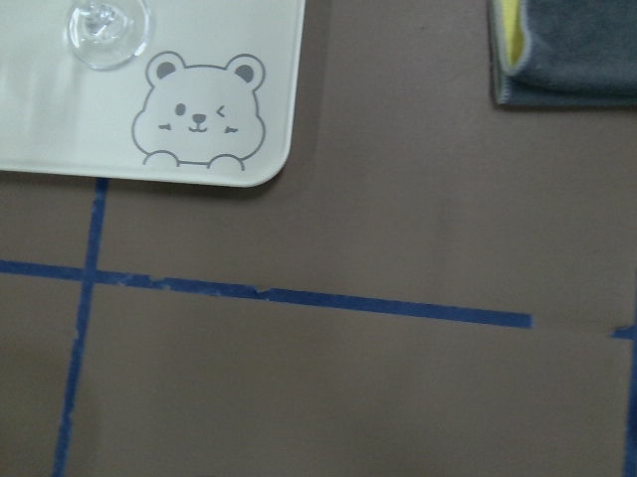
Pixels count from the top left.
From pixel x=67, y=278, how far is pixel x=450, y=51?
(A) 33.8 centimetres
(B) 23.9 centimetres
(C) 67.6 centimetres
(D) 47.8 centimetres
(A) 33.8 centimetres

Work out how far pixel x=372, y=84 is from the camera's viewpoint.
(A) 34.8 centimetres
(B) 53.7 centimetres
(A) 34.8 centimetres

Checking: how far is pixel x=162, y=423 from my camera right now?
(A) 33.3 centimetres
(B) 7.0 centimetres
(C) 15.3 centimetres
(A) 33.3 centimetres

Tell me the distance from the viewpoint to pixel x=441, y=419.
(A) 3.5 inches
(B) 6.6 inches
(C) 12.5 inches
(C) 12.5 inches

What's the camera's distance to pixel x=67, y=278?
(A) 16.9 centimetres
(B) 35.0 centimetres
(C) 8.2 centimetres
(B) 35.0 centimetres

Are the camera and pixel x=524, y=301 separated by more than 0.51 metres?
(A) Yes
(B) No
(B) No

